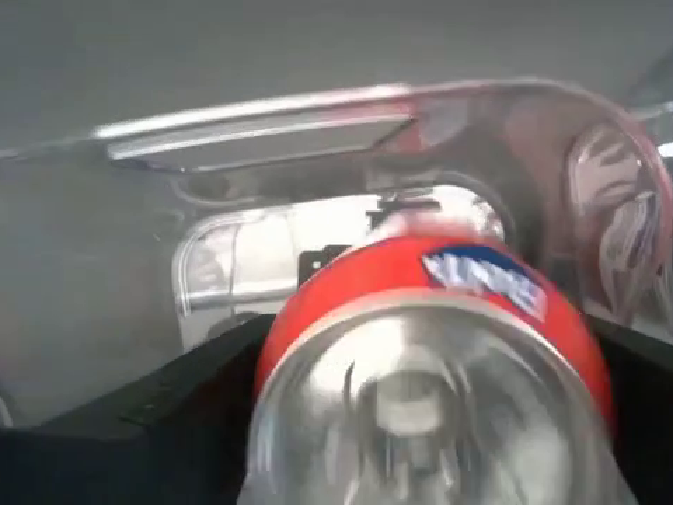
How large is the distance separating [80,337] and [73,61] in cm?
12.4

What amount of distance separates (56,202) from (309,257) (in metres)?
0.119

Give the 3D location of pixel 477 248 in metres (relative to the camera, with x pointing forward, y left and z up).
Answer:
(0.081, -0.026, 0.001)

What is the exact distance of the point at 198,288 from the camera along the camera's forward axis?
0.210 metres

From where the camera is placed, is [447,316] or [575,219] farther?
[575,219]

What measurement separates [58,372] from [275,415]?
0.193m

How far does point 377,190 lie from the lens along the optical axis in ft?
0.642

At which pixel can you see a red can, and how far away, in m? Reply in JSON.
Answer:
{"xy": [433, 357], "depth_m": 0.071}

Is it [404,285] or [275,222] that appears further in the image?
[275,222]

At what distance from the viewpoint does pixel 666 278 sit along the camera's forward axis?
0.126 m

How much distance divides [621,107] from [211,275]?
0.627 ft

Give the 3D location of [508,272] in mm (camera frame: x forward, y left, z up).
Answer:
(76, -30, -4)

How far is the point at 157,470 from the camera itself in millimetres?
65

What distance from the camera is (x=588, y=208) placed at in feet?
0.599

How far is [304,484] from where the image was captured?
0.249 ft

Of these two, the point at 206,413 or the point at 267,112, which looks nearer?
the point at 206,413

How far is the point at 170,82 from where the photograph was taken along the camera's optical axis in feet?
0.679

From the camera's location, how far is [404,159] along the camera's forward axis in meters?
0.193
